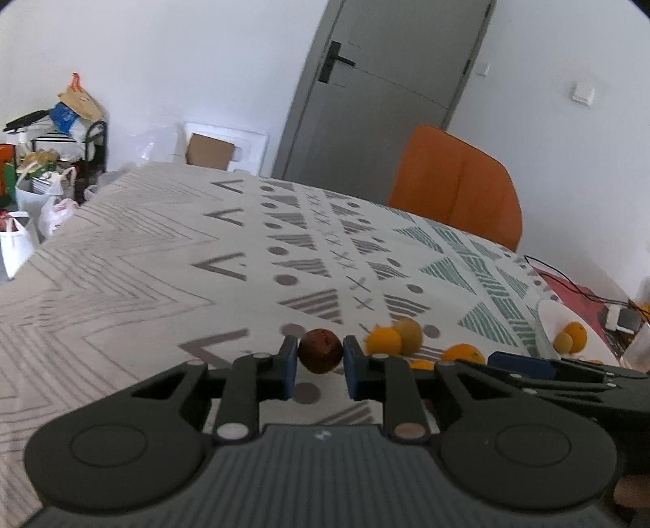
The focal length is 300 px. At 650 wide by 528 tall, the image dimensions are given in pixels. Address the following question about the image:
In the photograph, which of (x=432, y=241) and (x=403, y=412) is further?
(x=432, y=241)

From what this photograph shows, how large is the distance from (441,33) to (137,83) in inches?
65.21

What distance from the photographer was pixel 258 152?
148.4cm

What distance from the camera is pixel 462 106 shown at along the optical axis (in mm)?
1410

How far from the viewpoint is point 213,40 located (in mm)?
1094

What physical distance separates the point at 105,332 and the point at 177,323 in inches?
1.92

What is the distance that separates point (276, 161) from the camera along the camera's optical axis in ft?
5.067

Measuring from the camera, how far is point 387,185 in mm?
1725

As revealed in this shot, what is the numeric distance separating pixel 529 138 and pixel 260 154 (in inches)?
52.00

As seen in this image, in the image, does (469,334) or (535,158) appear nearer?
(469,334)

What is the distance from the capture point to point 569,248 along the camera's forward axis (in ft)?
2.584

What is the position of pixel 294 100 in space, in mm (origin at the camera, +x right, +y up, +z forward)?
(-142, 870, 1363)

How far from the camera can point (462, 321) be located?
0.272 metres

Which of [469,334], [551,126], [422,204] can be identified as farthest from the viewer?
[551,126]

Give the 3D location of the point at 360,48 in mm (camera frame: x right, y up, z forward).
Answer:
(193, 1135, 1227)

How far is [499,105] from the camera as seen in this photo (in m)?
1.137

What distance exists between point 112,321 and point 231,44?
153.9 centimetres

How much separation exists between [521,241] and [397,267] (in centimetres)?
101.2

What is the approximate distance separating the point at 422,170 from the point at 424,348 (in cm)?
54.8

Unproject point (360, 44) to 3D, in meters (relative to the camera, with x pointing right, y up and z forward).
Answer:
(0.195, 1.156, 1.210)

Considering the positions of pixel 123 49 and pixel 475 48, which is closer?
pixel 123 49

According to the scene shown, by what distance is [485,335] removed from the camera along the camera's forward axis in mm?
268

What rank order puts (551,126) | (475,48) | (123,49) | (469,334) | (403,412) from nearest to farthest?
1. (403,412)
2. (469,334)
3. (551,126)
4. (123,49)
5. (475,48)
